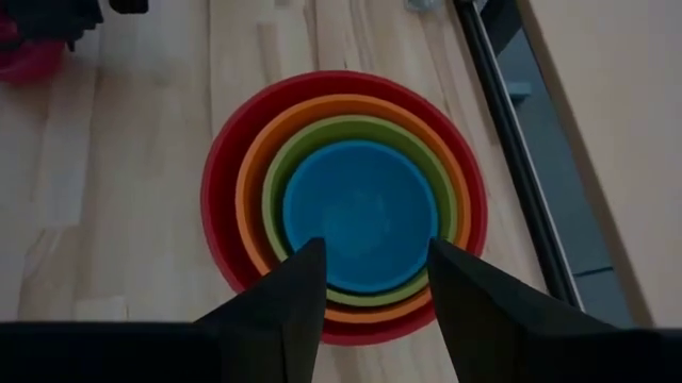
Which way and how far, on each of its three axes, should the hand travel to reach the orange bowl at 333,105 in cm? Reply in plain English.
The gripper-frame move from the fingertips to the orange bowl at 333,105 is 2.2 centimeters to the left, 1.4 centimeters up and 27.2 centimeters forward.
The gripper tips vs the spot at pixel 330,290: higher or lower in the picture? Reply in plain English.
The gripper tips are higher in the picture.
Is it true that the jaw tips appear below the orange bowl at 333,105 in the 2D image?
Yes.
